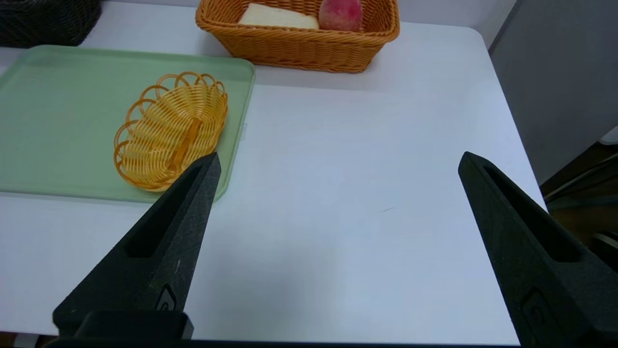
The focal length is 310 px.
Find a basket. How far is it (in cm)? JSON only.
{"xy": [333, 51], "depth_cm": 46.1}
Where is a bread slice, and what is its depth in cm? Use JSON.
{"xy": [260, 15], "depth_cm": 53.0}
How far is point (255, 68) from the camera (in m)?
0.512
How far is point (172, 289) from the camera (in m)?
0.078
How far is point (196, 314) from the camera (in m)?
0.314
